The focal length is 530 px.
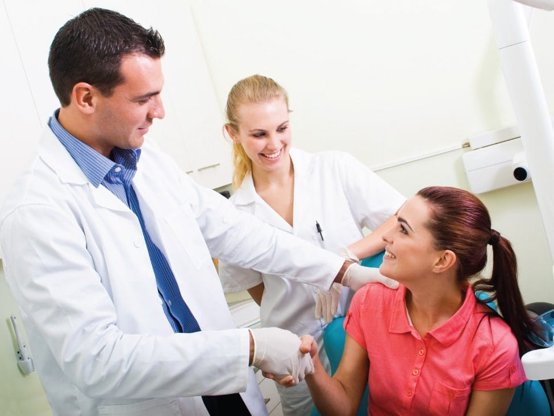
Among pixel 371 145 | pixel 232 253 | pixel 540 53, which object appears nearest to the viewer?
pixel 232 253

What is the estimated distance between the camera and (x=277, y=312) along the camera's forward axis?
5.43ft

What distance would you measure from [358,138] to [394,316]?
1.27 metres

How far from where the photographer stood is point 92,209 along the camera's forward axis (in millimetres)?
1175

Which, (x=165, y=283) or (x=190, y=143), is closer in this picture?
(x=165, y=283)

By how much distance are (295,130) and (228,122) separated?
2.48 feet

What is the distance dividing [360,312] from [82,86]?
0.85 metres

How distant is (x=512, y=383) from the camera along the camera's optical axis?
1.12 metres

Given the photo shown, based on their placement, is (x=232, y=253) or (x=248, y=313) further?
(x=248, y=313)

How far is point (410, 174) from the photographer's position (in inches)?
92.9

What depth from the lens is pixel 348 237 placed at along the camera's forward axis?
1720mm

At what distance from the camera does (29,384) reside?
1.67 metres

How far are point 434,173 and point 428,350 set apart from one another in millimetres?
1229

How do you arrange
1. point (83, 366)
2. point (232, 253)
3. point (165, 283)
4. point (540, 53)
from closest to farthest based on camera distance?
point (83, 366)
point (165, 283)
point (232, 253)
point (540, 53)

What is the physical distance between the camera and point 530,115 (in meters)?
0.75

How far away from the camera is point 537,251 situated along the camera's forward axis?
2198 mm

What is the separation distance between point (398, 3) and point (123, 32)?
1.47 meters

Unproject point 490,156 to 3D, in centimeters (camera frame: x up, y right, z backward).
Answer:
(21, 86, -214)

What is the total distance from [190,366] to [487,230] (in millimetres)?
724

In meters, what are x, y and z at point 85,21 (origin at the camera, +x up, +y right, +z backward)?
(0.38, -0.40, -1.11)

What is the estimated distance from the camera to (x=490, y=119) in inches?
85.9

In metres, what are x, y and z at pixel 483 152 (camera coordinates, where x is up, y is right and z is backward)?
(0.23, 0.84, -2.15)

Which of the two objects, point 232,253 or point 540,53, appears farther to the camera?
point 540,53
